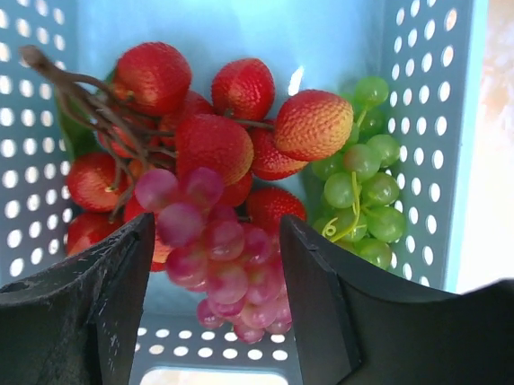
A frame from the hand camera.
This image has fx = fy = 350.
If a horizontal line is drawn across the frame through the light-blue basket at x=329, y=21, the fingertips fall below it.
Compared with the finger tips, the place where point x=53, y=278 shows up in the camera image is lower.
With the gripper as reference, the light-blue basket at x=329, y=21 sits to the right.
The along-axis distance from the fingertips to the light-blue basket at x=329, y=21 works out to 128 mm.
